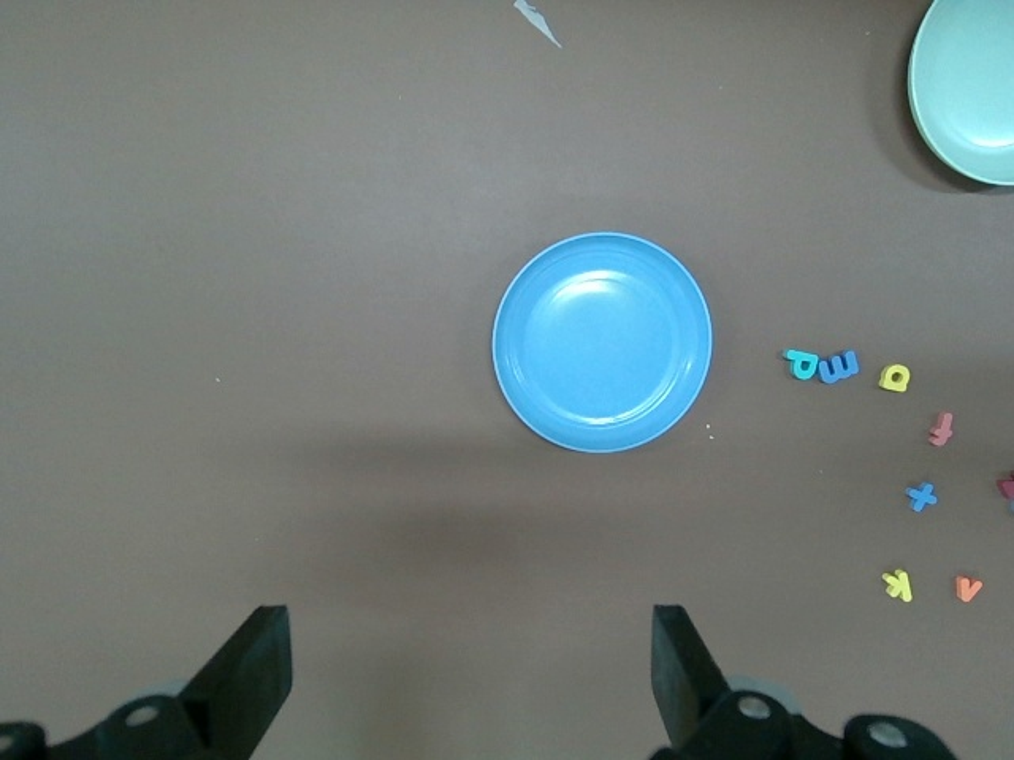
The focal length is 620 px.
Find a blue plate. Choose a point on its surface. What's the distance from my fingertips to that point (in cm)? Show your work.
Where the fingertips would meet: pixel (473, 619), depth ≈ 16.4 cm
Blue plate: pixel (604, 323), depth ≈ 56.2 cm
Ahead = object depth − fingertip depth = 56.2 − 16.4 = 39.8 cm
Right of the fingertips ≈ 9.5 cm
Down from the fingertips ≈ -12.0 cm
Total distance = √(ahead² + right² + down²) = √(39.8² + 9.5² + (-12.0)²) = 42.6 cm
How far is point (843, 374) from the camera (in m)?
0.581
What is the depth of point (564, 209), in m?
0.553
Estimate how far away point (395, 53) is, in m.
0.527
